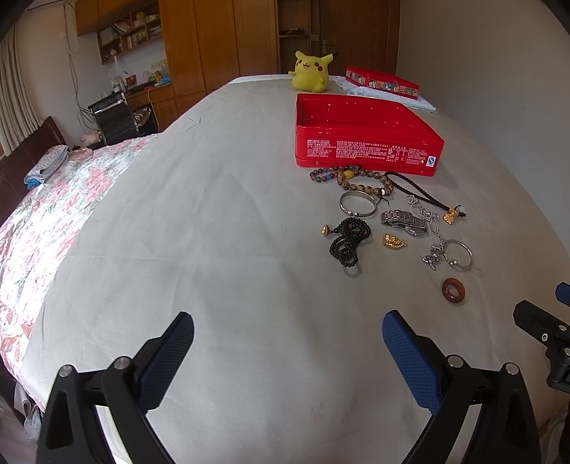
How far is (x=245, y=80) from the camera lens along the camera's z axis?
0.987 metres

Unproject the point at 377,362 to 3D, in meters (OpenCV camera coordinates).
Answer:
(0.075, 0.105, 0.158)

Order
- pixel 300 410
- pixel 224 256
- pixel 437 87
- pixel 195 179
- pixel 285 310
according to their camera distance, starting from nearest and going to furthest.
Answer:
pixel 300 410
pixel 285 310
pixel 224 256
pixel 195 179
pixel 437 87

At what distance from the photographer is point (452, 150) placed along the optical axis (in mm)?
429

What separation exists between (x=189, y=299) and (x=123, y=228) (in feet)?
0.590

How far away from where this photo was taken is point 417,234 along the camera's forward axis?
0.832 ft

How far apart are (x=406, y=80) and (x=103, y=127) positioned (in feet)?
8.387

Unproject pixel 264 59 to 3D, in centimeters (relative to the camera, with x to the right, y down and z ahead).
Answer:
(-19.6, -160.3, 173.3)

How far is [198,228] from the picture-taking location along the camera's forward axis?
0.896 ft

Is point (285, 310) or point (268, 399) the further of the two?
point (285, 310)

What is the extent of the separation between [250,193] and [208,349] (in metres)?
0.208

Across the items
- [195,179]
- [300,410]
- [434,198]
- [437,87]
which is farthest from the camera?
[437,87]

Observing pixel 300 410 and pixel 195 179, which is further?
pixel 195 179

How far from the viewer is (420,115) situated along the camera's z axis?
2.012 feet

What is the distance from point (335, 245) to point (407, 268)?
0.082 m

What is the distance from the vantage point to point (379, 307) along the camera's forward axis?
7.59 inches

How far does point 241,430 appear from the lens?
0.126m

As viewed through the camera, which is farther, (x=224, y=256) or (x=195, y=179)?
(x=195, y=179)

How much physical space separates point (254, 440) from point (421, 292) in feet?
0.658

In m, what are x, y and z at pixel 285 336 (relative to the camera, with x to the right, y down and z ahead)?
(0.001, 0.086, 0.180)

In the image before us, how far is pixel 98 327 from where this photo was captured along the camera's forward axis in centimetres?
18.0

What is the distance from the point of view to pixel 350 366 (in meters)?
0.158

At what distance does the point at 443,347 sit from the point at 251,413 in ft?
0.572
